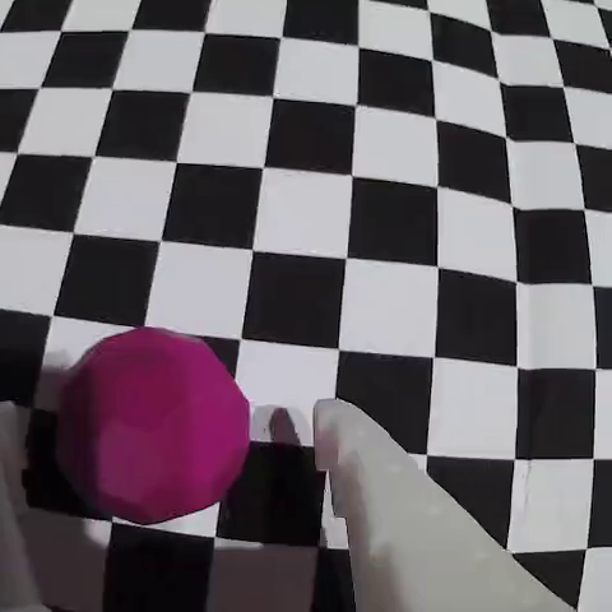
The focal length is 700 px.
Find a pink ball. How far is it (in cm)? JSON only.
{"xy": [154, 413], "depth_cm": 10.4}
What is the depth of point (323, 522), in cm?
12.9
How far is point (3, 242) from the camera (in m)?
0.150
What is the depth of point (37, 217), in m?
0.153
